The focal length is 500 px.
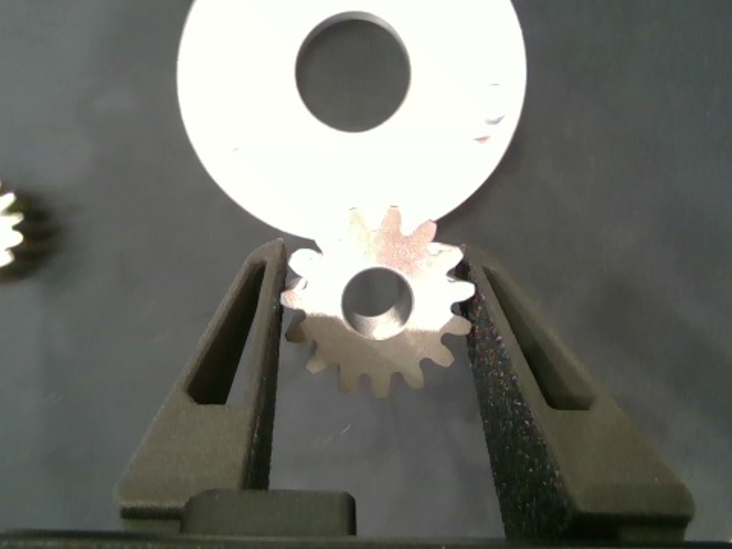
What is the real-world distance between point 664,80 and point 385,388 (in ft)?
0.623

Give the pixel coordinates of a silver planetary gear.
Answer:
(378, 299)

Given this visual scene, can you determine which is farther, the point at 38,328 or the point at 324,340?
the point at 38,328

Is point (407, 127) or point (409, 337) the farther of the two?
point (407, 127)

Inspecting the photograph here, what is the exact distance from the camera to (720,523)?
216 mm

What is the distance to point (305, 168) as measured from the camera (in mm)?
197

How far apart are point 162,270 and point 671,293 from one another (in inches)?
8.39

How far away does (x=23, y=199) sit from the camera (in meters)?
0.200

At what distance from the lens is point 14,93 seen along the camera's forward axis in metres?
0.199

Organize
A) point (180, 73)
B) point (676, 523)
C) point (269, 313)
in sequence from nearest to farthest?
point (676, 523) → point (269, 313) → point (180, 73)

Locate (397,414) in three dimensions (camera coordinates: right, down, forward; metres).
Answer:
(0.013, 0.059, 0.210)

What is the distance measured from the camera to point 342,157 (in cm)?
19.8

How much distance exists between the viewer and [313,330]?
10.6 cm

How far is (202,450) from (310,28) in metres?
0.177

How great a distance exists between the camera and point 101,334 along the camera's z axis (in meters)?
0.202

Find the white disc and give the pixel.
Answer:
(237, 105)

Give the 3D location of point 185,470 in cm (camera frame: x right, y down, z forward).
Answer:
(-2.4, 2.7, 6.5)

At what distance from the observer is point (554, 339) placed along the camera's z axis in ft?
0.306

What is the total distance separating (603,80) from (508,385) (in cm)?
17.4
